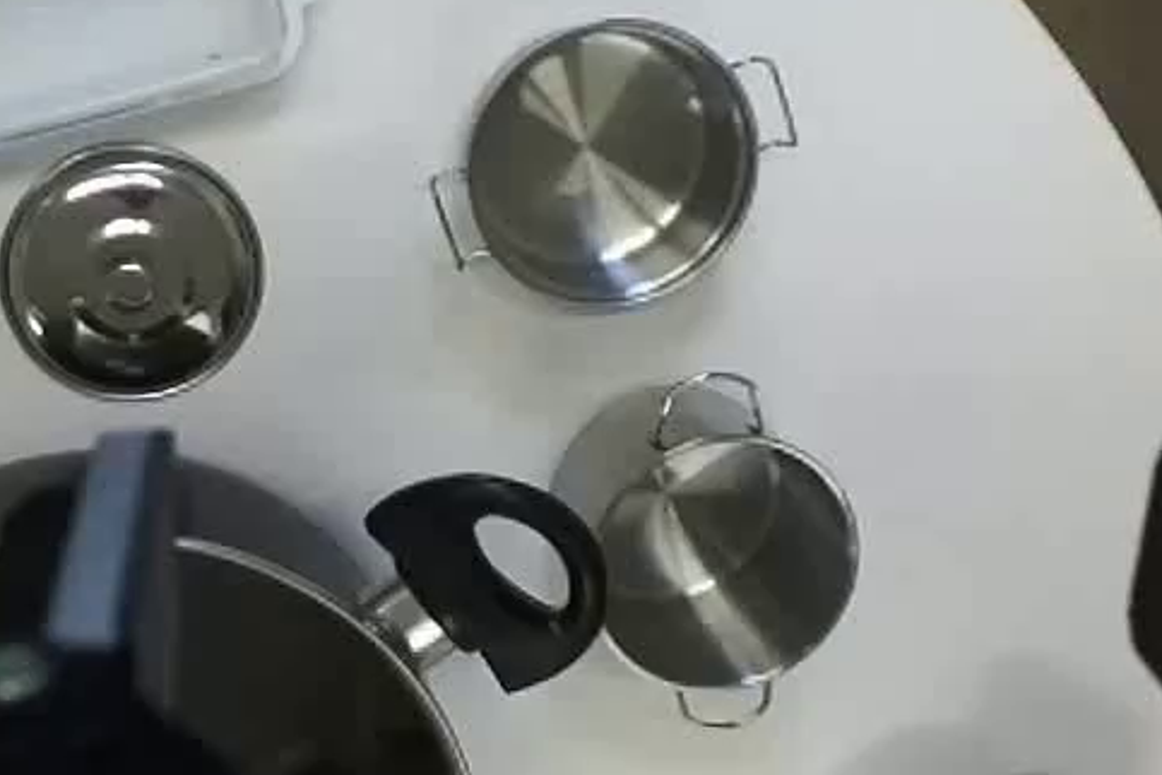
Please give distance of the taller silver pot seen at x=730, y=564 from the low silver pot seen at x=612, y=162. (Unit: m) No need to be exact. 0.15 m
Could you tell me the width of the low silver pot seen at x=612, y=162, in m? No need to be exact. 0.10 m
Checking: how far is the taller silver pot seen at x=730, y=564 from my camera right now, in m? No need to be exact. 0.62 m
